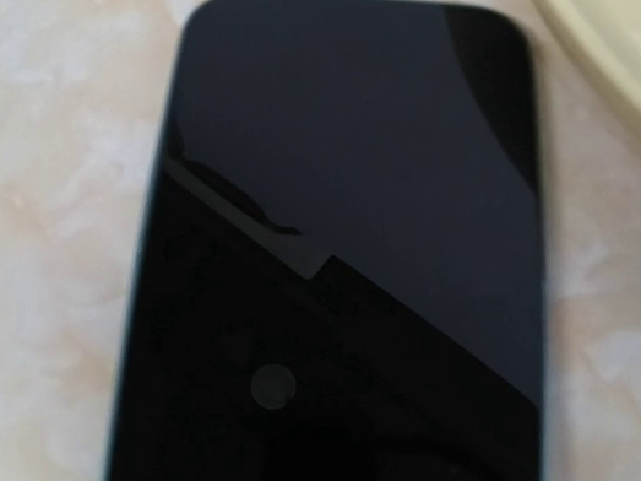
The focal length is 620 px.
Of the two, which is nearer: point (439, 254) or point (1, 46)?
point (439, 254)

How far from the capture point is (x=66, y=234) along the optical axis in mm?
116

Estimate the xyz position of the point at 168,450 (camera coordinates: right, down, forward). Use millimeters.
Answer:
(-24, 33, 95)

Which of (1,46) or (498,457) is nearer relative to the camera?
(498,457)

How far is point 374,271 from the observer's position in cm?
10.4

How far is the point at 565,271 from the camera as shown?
112 mm

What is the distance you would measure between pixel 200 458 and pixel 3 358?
4.5 cm

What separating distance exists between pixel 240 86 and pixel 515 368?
70 millimetres

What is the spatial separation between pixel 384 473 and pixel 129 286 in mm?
57

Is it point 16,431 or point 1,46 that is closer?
point 16,431

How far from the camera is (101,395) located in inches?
4.20

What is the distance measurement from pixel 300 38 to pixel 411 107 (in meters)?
0.025

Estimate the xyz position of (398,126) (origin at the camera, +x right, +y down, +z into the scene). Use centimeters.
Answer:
(1.4, -2.0, 11.2)

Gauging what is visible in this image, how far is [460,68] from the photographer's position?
117 millimetres

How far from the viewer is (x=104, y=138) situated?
123 mm

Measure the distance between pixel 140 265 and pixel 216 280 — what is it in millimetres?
14

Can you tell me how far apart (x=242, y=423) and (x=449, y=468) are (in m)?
0.034

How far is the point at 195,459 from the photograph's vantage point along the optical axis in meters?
0.094

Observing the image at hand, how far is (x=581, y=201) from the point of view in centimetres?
11.6

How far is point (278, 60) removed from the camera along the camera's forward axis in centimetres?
11.6

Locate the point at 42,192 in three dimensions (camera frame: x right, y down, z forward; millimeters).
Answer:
(-56, -10, 119)
